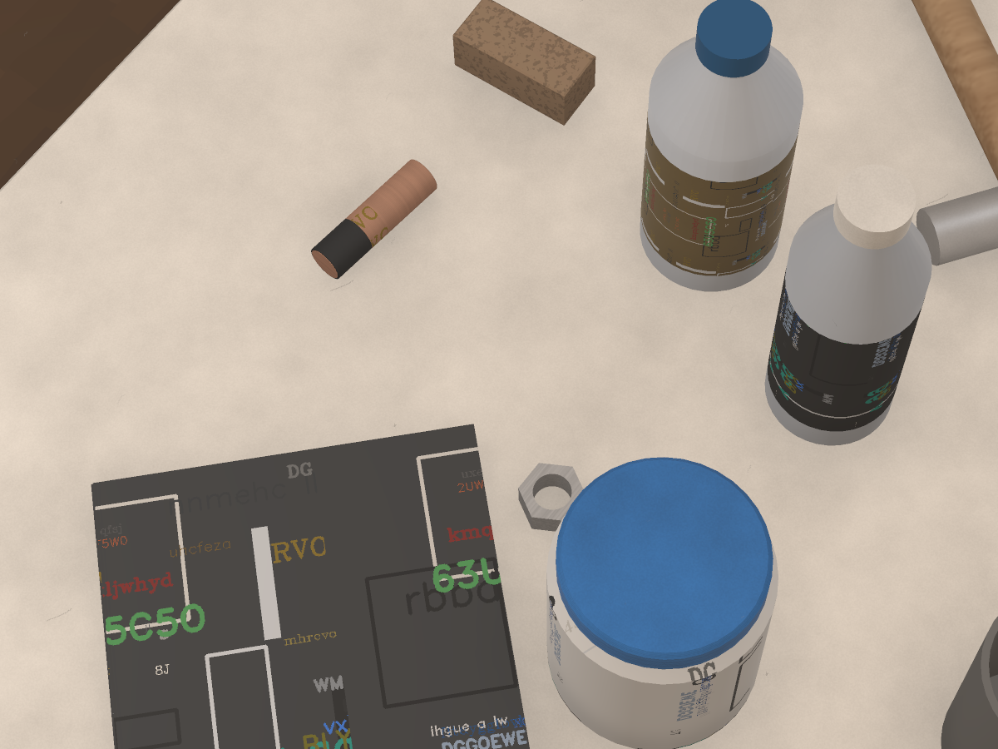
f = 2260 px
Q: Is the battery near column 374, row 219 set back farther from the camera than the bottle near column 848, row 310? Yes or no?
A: Yes
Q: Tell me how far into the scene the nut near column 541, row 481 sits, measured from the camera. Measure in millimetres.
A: About 984 millimeters from the camera.
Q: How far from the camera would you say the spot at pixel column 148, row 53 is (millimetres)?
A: It's 1097 millimeters away.
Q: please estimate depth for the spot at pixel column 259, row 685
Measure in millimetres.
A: Somewhere near 940 millimeters.
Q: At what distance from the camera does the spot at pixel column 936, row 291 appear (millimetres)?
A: Roughly 1030 millimeters from the viewpoint.
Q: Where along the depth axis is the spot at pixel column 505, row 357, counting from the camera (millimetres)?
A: Approximately 1020 millimeters.
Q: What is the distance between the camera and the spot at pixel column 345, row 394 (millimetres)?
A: Looks like 1014 millimeters.
